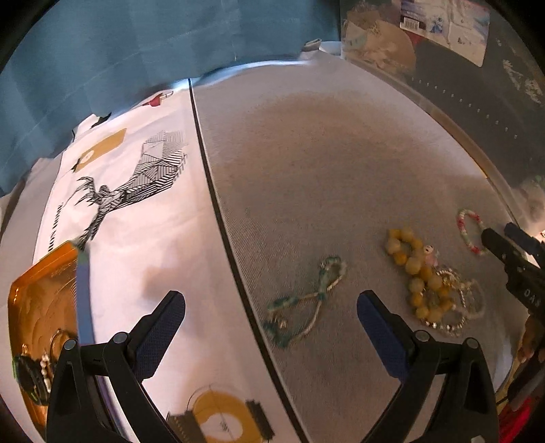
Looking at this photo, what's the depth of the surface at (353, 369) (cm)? Depth: 10.7 centimeters.
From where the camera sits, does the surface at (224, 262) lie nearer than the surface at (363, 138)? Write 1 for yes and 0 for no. 1
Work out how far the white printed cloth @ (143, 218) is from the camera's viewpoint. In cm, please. Roughly 17.1 centimeters from the viewpoint.
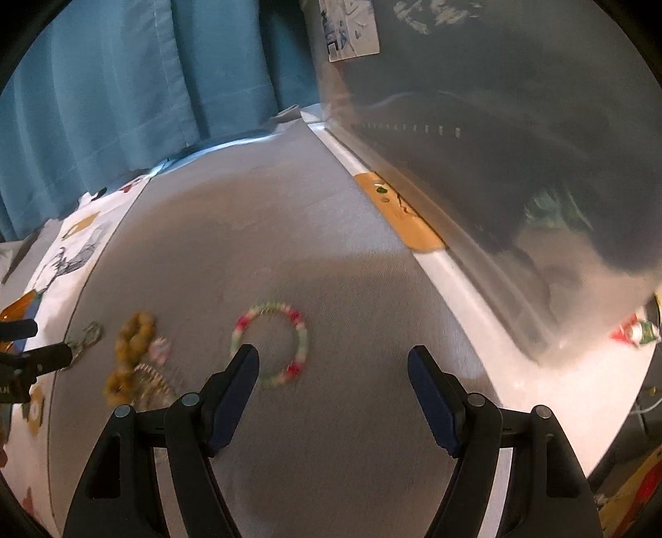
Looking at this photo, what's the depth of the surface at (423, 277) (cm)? Depth: 15.8 centimeters.
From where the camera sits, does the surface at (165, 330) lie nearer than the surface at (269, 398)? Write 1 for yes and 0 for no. 0
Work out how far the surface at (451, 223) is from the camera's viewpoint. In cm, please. Roughly 17.5 centimeters from the viewpoint.
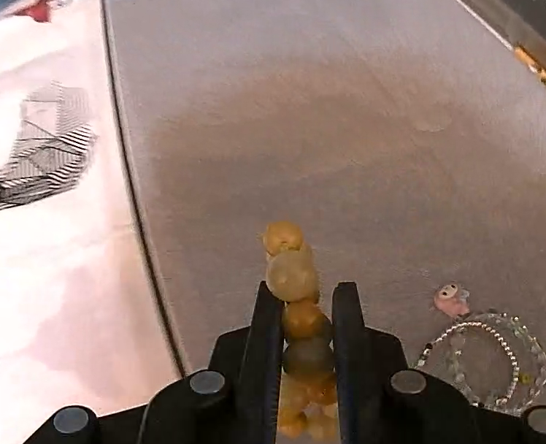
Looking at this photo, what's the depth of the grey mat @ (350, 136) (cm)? Depth: 30.4 centimeters.
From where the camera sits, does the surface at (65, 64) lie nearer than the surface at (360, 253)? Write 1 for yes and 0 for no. 0
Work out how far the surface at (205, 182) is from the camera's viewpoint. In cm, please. Roughly 28.2 centimeters from the viewpoint.
